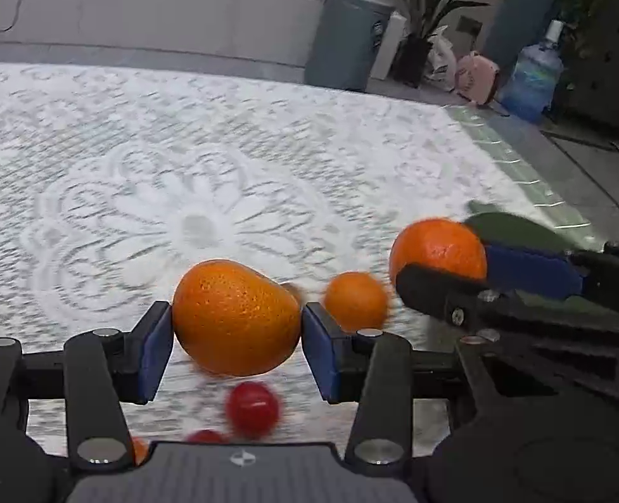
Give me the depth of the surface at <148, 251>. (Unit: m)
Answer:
approx. 0.316 metres
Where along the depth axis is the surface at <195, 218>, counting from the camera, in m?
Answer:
approx. 0.358 metres
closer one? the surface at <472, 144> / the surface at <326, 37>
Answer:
the surface at <472, 144>
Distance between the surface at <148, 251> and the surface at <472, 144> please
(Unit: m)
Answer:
approx. 0.515 metres
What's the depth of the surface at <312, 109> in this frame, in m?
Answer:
approx. 0.567 metres
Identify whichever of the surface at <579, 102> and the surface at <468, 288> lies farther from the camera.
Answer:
the surface at <579, 102>
